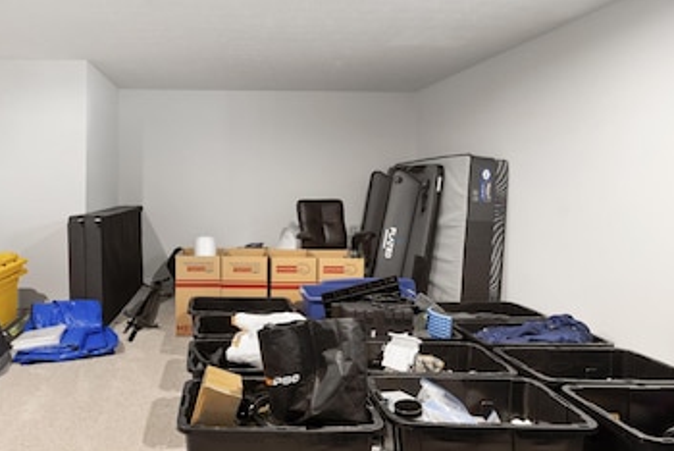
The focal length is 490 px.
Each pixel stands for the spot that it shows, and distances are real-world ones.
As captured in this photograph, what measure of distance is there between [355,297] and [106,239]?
7.35 feet

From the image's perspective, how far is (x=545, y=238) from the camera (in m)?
4.27

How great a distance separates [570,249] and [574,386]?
65.8 inches

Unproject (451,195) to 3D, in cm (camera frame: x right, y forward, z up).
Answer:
(103, 513, 31)

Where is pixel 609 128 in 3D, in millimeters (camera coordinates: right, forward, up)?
(1686, 3627, 648)

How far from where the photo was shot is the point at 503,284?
4.87m

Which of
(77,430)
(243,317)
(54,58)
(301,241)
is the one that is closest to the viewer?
(77,430)

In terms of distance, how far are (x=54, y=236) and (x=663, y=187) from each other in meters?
4.69

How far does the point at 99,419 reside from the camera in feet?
8.47

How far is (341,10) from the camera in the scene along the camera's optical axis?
3.38 m

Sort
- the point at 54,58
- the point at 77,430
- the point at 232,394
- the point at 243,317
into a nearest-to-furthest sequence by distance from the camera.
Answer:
the point at 232,394, the point at 77,430, the point at 243,317, the point at 54,58

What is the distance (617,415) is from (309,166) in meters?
4.40

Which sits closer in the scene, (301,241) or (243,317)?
(243,317)

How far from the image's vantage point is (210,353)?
2806mm

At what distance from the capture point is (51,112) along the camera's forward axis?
13.9 ft

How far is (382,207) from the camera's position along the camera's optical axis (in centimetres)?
617

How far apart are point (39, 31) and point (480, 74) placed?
409 cm

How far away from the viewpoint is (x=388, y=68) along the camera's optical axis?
525 cm

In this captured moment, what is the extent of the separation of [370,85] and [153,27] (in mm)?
3199

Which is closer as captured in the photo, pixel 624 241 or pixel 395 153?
pixel 624 241

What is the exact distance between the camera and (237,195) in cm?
620

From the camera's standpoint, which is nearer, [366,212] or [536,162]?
[536,162]

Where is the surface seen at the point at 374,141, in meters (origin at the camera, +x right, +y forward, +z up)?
(0.41, 6.60, 1.10)
